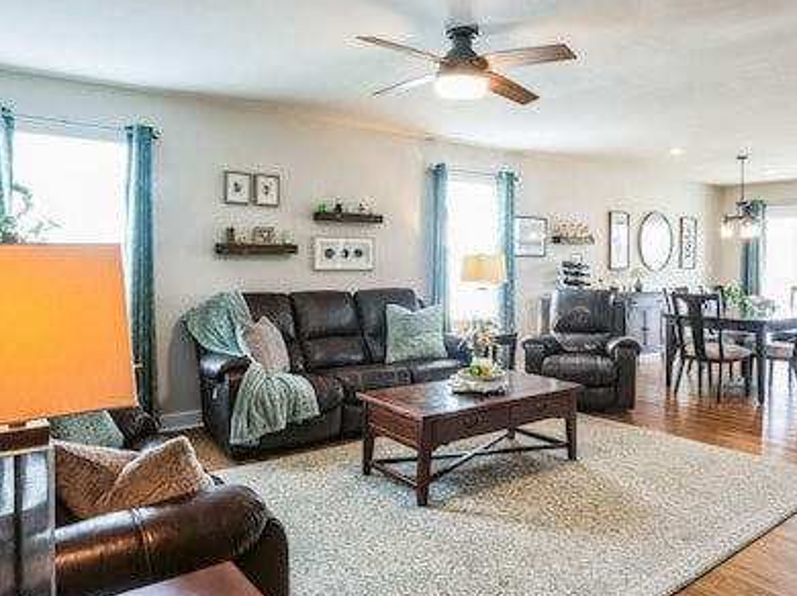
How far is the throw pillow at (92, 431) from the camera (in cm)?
271.3
